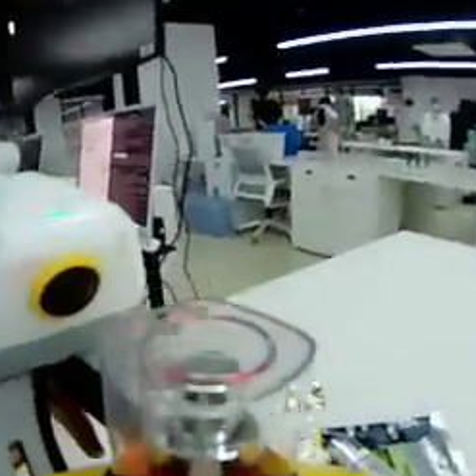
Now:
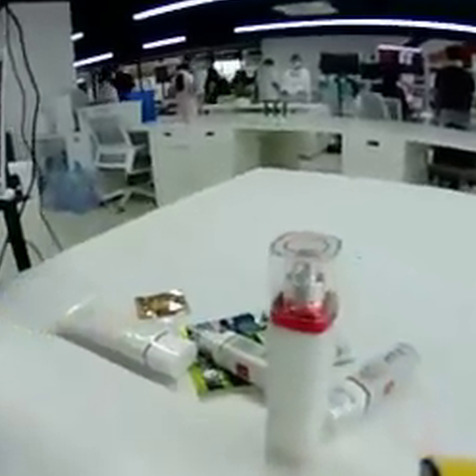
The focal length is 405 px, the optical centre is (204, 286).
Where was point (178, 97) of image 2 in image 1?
[319, 132]
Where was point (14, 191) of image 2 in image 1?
[159, 242]
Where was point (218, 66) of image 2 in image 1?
[360, 101]
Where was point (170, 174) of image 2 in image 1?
[309, 215]
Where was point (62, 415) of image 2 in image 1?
out of view
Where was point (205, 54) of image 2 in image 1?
[347, 88]
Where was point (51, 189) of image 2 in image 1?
[188, 213]
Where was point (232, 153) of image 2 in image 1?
[372, 200]
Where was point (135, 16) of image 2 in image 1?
[279, 45]
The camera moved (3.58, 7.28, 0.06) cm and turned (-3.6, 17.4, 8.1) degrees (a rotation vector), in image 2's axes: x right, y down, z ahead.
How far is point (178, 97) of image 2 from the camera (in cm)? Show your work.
In image 1: (319, 132)
Lens distortion: too large to triangulate
Depth: about 492.4 cm
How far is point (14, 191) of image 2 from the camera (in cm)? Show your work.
In image 1: (159, 242)
Lens distortion: too large to triangulate
Depth: about 63.5 cm
